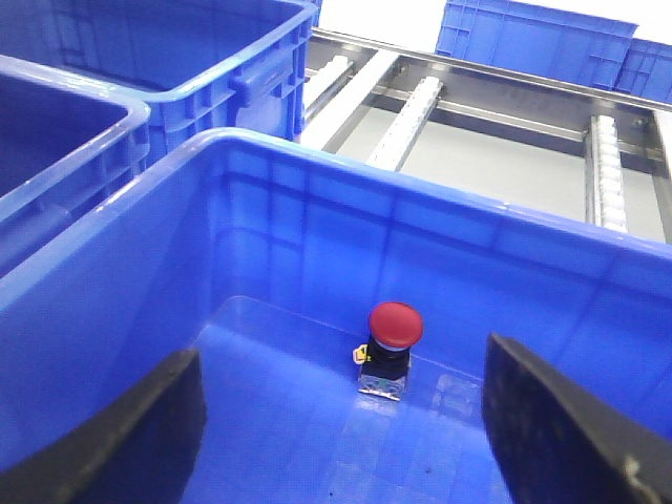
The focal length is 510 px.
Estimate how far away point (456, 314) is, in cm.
37.5
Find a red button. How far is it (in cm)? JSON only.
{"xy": [395, 322], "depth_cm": 34.8}
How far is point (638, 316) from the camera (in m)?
0.323
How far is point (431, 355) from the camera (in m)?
0.410
